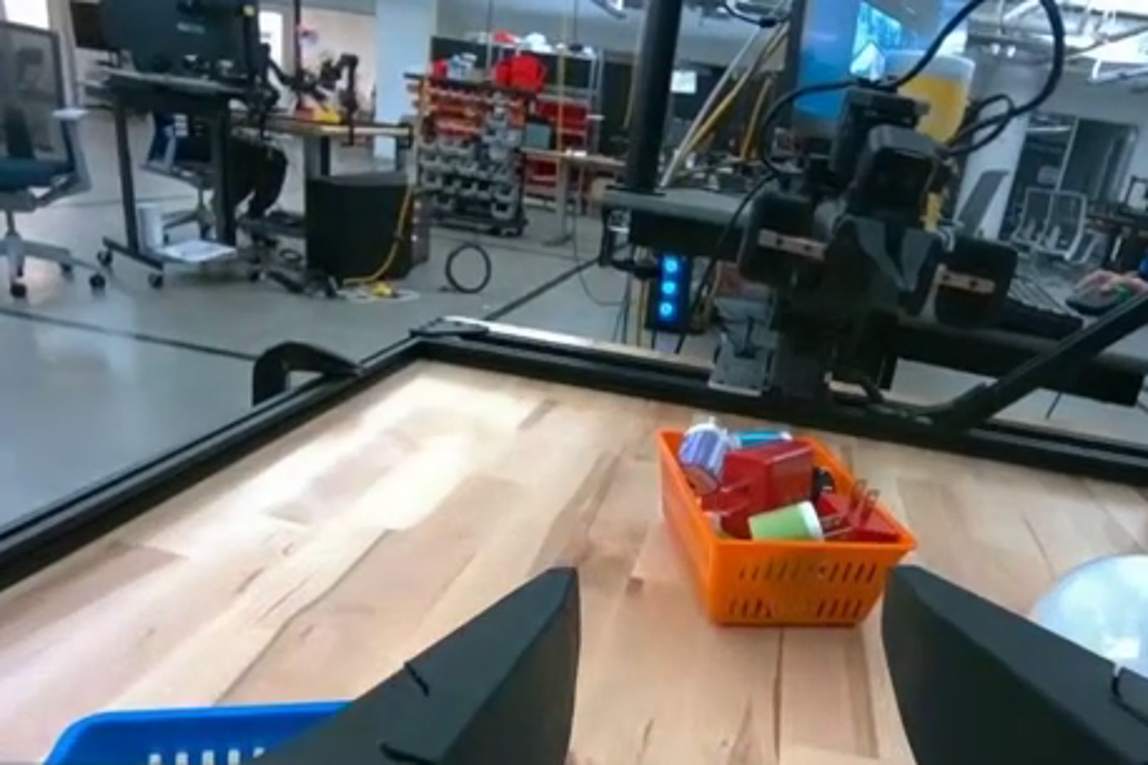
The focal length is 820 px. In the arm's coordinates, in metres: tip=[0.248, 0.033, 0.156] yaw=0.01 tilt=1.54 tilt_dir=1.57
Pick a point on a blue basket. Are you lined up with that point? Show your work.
Blue basket: at (209, 738)
Spot straight below the gripper: below the picture
Error right in the picture ~ -0.132 m
Error up in the picture ~ 0.098 m
Picture right, in the arm's axes = (cos(yaw), sin(yaw)) = (cos(0.01), sin(0.01)) = (1.000, 0.010)
Picture up, in the arm's axes = (-sin(yaw), cos(yaw)) = (-0.010, 1.000)
Move = error right * picture right + error up * picture up = -0.132 * (1.000, 0.010) + 0.098 * (-0.010, 1.000) = (-0.133, 0.097) m
New position = tip + move = (0.248, 0.033) + (-0.133, 0.097) = (0.115, 0.130) m
Distance to move = sqrt((-0.133)**2 + 0.097**2) = 0.165 m
Lined up (within 0.02 m)? 0.165 >= 0.02, so no
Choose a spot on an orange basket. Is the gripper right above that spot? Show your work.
Orange basket: at (775, 583)
Spot straight below the gripper: below the picture
Error right in the picture ~ 0.066 m
Error up in the picture ~ 0.268 m
Picture right, in the arm's axes = (cos(yaw), sin(yaw)) = (cos(0.01), sin(0.01)) = (1.000, 0.010)
Picture up, in the arm's axes = (-sin(yaw), cos(yaw)) = (-0.010, 1.000)
Move = error right * picture right + error up * picture up = 0.066 * (1.000, 0.010) + 0.268 * (-0.010, 1.000) = (0.063, 0.269) m
New position = tip + move = (0.248, 0.033) + (0.063, 0.269) = (0.311, 0.302) m
Distance to move = sqrt(0.063**2 + 0.269**2) = 0.276 m
Lined up (within 0.02 m)? 0.276 >= 0.02, so no
